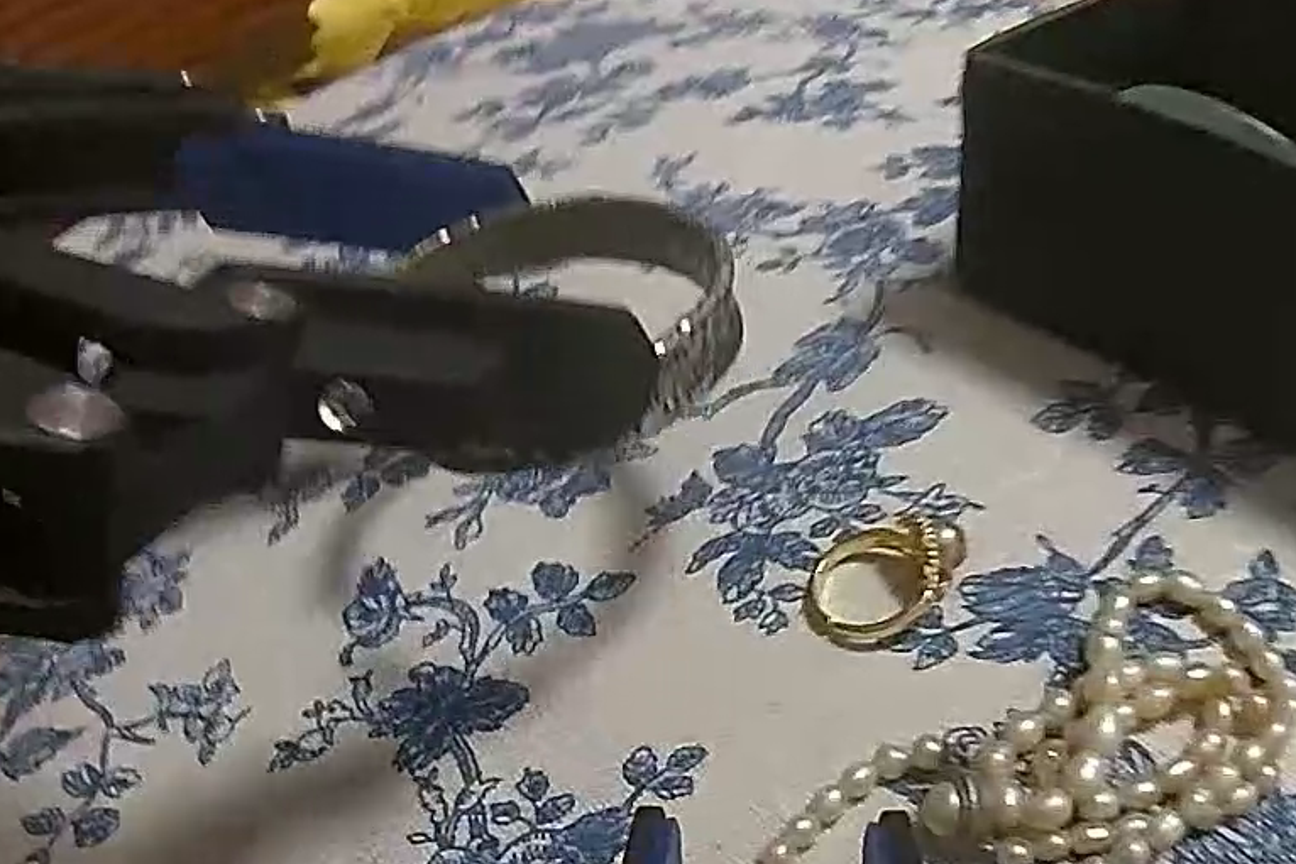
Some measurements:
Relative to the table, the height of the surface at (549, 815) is 0.000 meters.
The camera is 0.127 meters above the table.
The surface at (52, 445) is 0.090 meters above the table.
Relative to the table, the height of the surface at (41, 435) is 0.091 meters.
